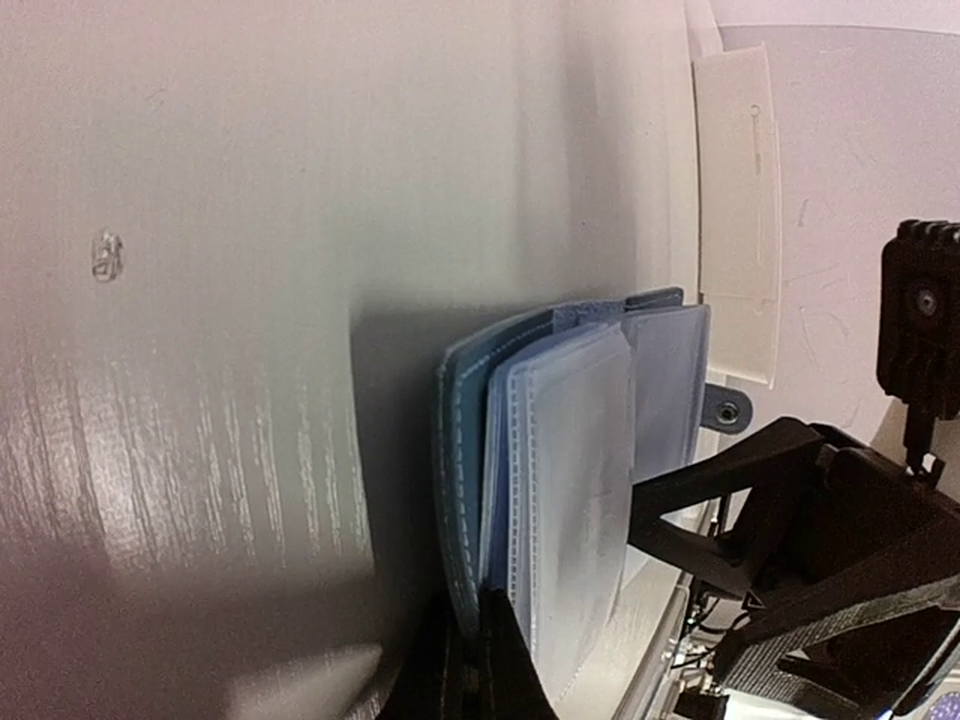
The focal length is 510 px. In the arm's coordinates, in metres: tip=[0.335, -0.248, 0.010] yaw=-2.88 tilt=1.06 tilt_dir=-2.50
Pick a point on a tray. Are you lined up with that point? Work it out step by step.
Tray: pixel (737, 195)
Where the gripper would land, going straight down: (436, 606)
Error right in the image ≈ 0.324 m
Error up in the image ≈ 0.140 m
Image right, in the arm's axes = (cos(yaw), sin(yaw)) = (cos(-2.88), sin(-2.88)) = (-0.966, -0.259)
Image up, in the arm's axes = (-sin(yaw), cos(yaw)) = (0.259, -0.966)
Move = error right × image right + error up × image up = 0.324 × (-0.966, -0.259) + 0.140 × (0.259, -0.966) = (-0.277, -0.219) m
New position = tip + move = (0.335, -0.248) + (-0.277, -0.219) = (0.058, -0.467) m
Distance to move = √((-0.277)² + (-0.219)²) = 0.353 m
Lined up (within 0.02 m)? 0.353 ≥ 0.02, so no
